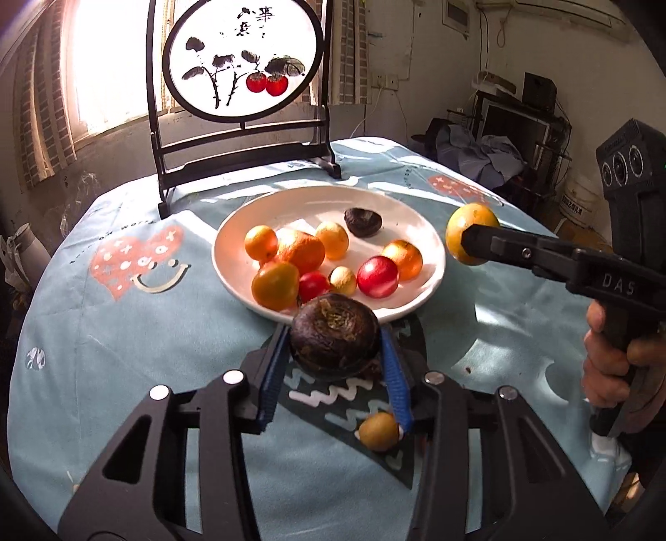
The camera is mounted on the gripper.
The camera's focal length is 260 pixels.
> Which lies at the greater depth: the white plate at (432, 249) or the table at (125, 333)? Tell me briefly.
Probably the white plate.
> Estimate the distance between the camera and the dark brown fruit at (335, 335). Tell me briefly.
That's 10.6cm.
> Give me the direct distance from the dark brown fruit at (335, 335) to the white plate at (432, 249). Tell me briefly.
approx 21.4cm
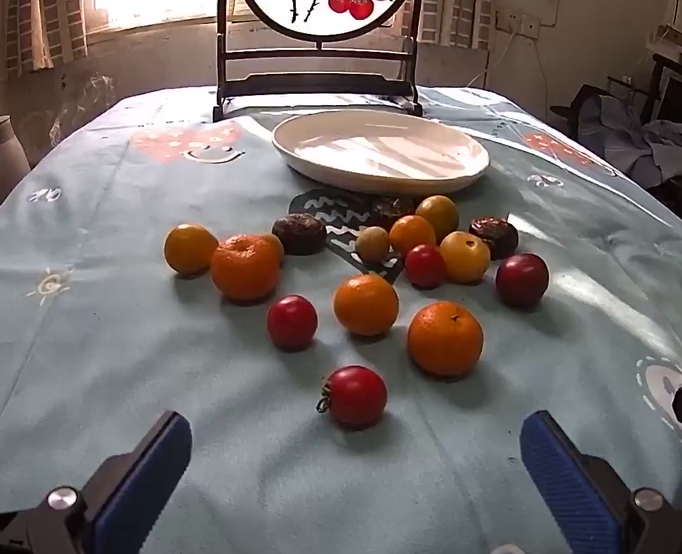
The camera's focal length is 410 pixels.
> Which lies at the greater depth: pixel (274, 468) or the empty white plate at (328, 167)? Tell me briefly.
Probably the empty white plate at (328, 167).
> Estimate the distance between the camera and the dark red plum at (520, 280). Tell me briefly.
That's 27.0cm.
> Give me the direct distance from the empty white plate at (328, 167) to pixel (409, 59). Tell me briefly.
approx 45.1cm
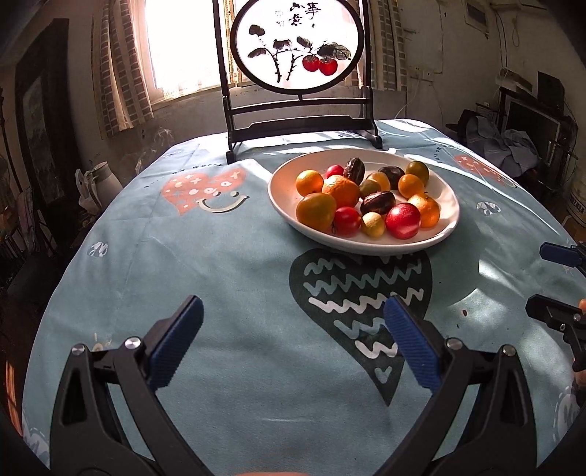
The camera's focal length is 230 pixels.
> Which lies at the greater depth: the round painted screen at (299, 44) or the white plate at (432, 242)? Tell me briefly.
Probably the round painted screen.
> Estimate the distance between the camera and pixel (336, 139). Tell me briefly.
That's 51.6cm.
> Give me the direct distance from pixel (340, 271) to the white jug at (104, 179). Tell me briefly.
approx 99.3cm
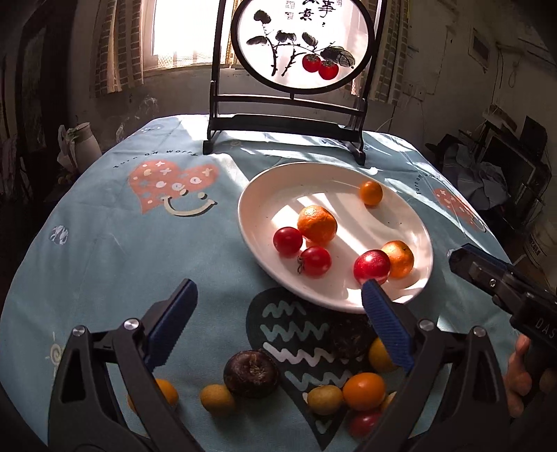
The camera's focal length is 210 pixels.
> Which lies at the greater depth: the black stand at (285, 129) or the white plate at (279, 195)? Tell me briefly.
Probably the black stand.
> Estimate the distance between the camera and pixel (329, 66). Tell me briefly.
That's 36.0cm.
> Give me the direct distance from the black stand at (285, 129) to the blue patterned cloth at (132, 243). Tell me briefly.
approx 39.9cm
